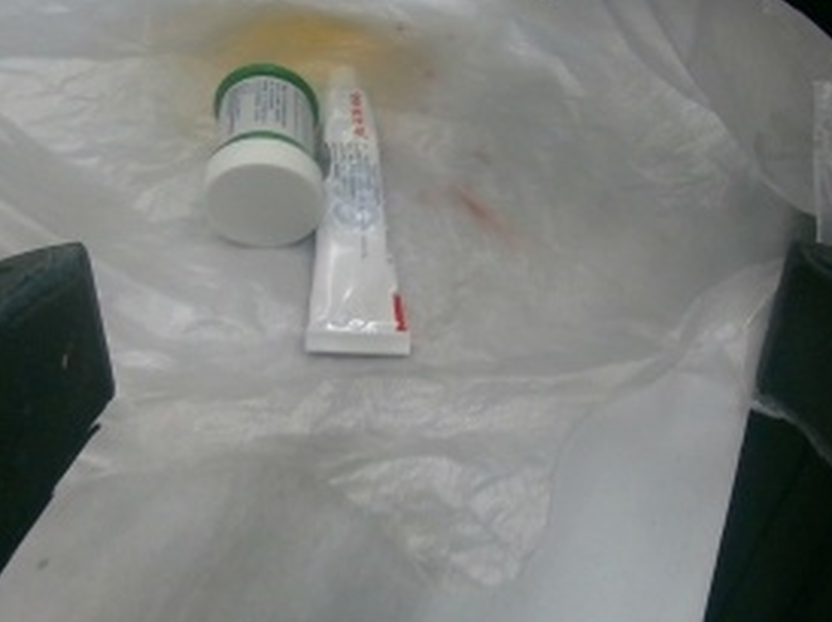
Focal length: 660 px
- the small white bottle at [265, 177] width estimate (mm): 33
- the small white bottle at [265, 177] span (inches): 2.6
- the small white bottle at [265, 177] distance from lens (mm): 215
